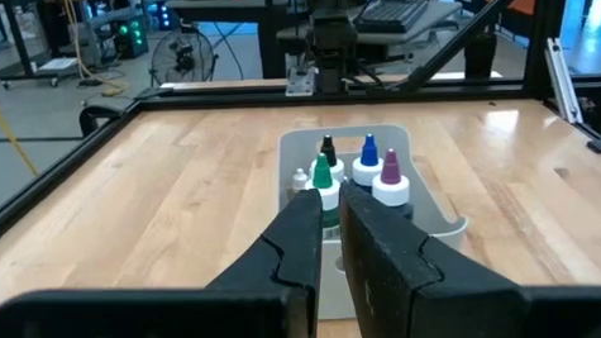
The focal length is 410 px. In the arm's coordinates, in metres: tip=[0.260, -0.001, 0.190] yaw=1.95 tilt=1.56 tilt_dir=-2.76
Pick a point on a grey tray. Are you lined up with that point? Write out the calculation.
Grey tray: at (300, 142)
Going straight down, the gripper lands: below the image
Gap right in the image ≈ -0.005 m
Gap up in the image ≈ 0.315 m
Image right, in the arm's axes = (cos(yaw), sin(yaw)) = (cos(1.95), sin(1.95)) = (-0.370, 0.929)
Image up, in the arm's axes = (-sin(yaw), cos(yaw)) = (-0.929, -0.370)
Move = gap right * image right + gap up * image up = -0.005 * (-0.370, 0.929) + 0.315 * (-0.929, -0.370) = (-0.291, -0.121) m
New position = tip + move = (0.260, -0.001) + (-0.291, -0.121) = (-0.031, -0.122) m
Length of the move = sqrt((-0.291)^2 + (-0.121)^2) = 0.315 m
Lined up (within 0.02 m)? 0.315 >= 0.02, so no
